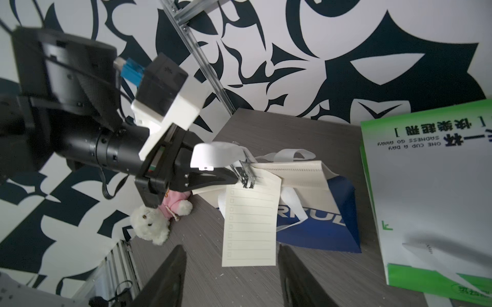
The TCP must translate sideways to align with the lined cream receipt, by 0.7 inches to the right.
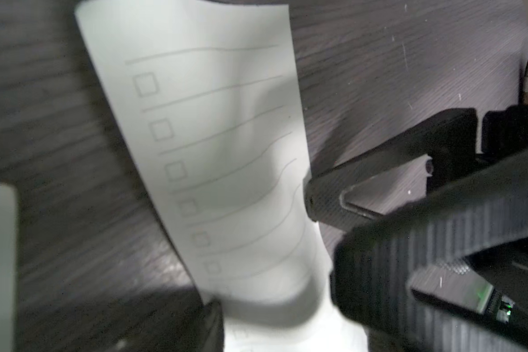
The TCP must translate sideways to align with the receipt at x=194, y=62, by 1.0 inches to the left.
